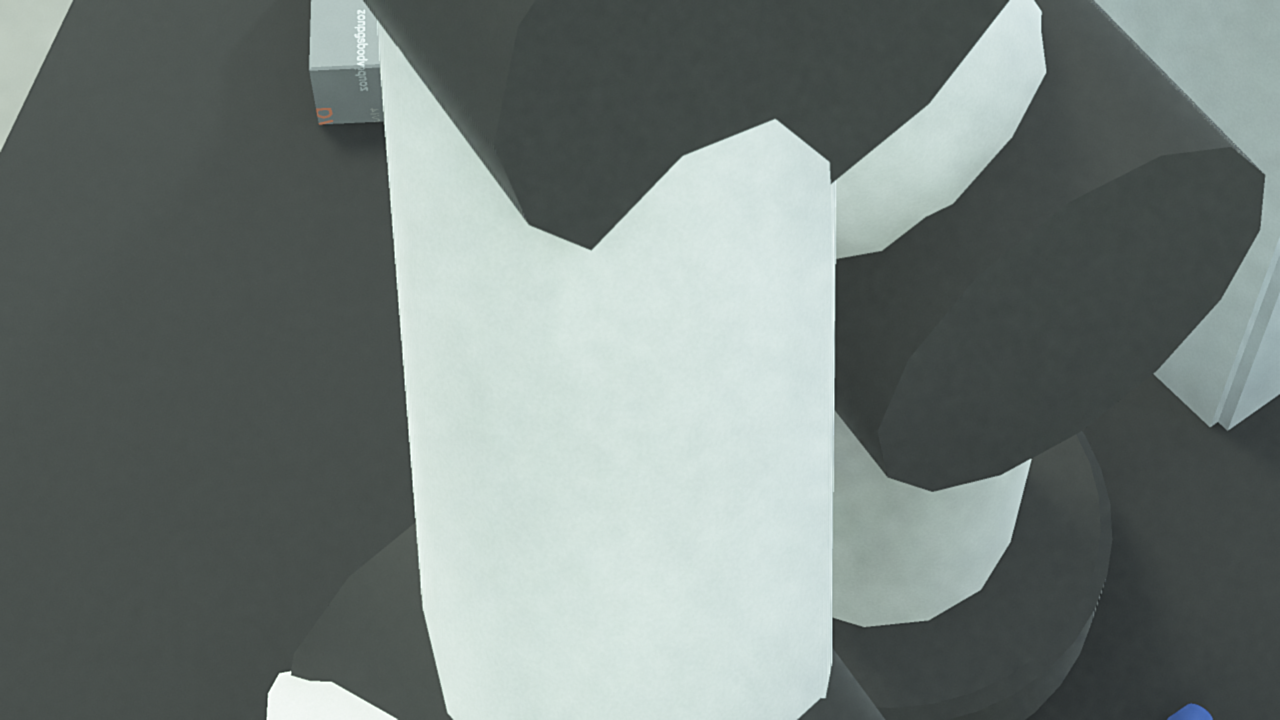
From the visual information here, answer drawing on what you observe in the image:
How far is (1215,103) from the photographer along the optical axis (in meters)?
0.650

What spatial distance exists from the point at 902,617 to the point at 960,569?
0.078 feet

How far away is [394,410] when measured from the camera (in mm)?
743

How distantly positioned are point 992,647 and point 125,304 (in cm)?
30.8

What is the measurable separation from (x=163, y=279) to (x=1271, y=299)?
1.166 ft

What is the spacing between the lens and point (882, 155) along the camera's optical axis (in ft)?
1.507

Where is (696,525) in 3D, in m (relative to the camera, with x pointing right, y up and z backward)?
(0.010, -0.030, -0.419)

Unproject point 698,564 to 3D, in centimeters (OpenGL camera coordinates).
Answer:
(1.1, -3.7, -42.3)

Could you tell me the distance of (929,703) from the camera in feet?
2.117

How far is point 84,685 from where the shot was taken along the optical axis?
2.257 ft

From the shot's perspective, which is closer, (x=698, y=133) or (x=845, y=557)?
(x=698, y=133)

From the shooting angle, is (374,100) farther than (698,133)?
Yes

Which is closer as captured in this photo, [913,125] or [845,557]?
[913,125]

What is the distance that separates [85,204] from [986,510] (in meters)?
0.340

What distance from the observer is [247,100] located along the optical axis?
0.817m

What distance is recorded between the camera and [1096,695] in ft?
2.248

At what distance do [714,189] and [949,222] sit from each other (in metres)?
0.105

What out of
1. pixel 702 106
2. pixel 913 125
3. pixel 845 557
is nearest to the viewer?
pixel 702 106

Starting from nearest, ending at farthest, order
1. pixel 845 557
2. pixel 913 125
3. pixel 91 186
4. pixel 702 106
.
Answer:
pixel 702 106
pixel 913 125
pixel 845 557
pixel 91 186

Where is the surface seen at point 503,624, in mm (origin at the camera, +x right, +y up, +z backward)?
(-25, -49, -433)

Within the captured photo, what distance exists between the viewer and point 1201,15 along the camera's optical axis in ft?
2.085

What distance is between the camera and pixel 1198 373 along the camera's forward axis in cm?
72.8

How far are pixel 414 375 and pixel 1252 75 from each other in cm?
29.6
